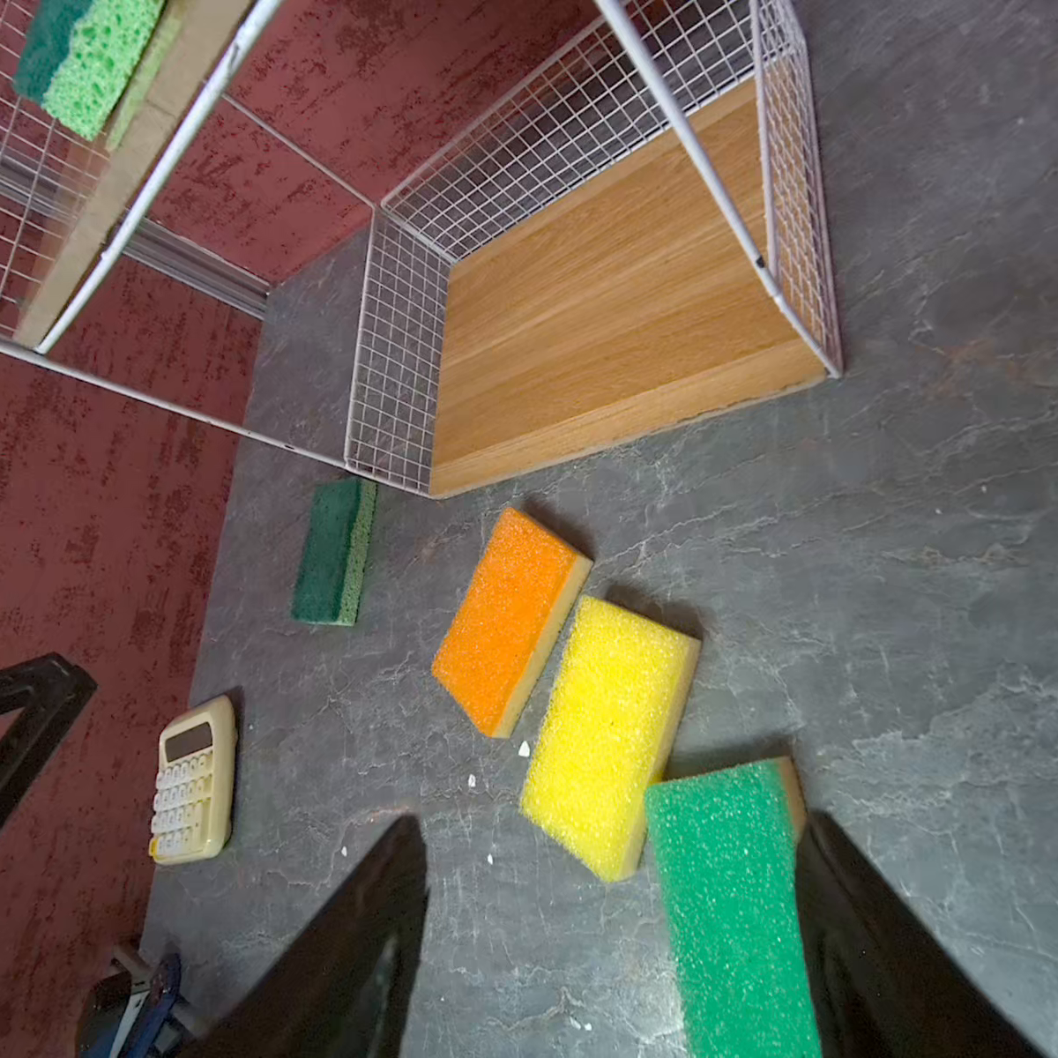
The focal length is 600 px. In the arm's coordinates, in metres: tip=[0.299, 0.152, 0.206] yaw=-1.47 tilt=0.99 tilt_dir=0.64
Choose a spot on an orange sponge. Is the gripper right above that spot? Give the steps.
Orange sponge: pixel (526, 582)
Going straight down, the gripper lands at: (893, 778)
Gap right in the image ≈ -0.183 m
Gap up in the image ≈ 0.097 m
Image right, in the arm's axes = (cos(yaw), sin(yaw)) = (cos(-1.47), sin(-1.47)) = (0.101, -0.995)
Image up, in the arm's axes = (-sin(yaw), cos(yaw)) = (0.995, 0.101)
Move = gap right × image right + gap up × image up = -0.183 × (0.101, -0.995) + 0.097 × (0.995, 0.101) = (0.078, 0.192) m
Target = tip + move = (0.299, 0.152) + (0.078, 0.192) = (0.377, 0.344) m
Distance to move = √(0.078² + 0.192²) = 0.207 m
Lined up (within 0.02 m)? 0.207 ≥ 0.02, so no
